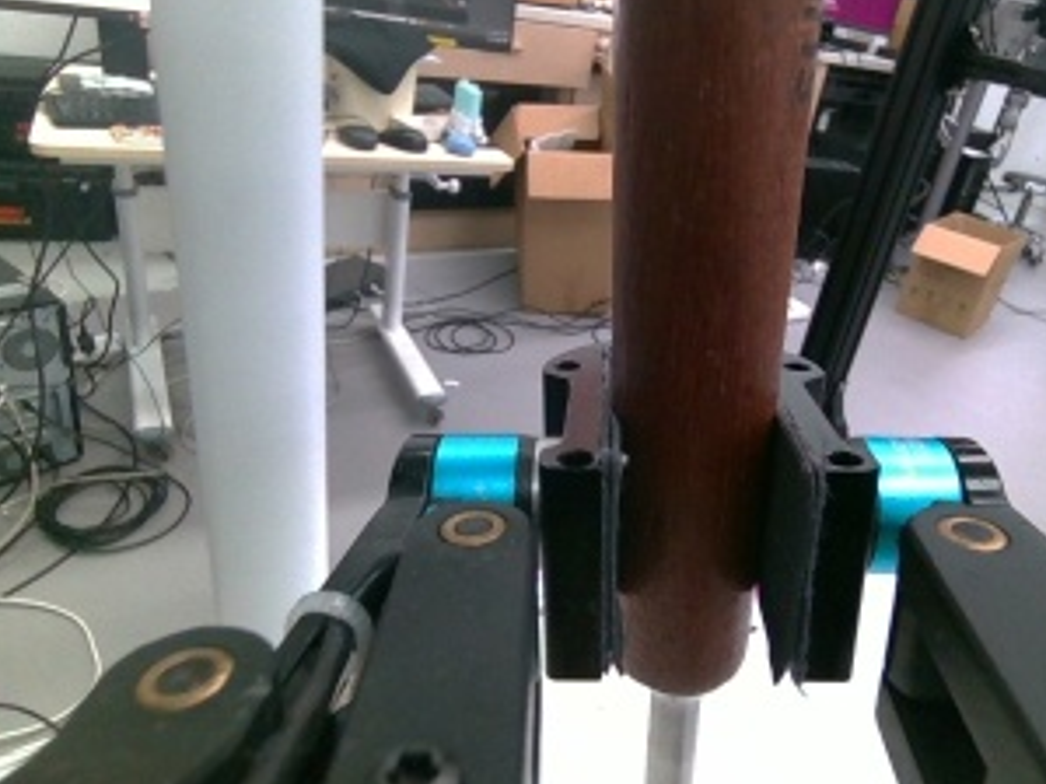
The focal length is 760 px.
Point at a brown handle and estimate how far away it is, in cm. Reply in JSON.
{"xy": [718, 19], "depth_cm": 7.2}
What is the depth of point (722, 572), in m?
0.093
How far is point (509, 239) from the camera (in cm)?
286.9
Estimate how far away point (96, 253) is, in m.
2.245
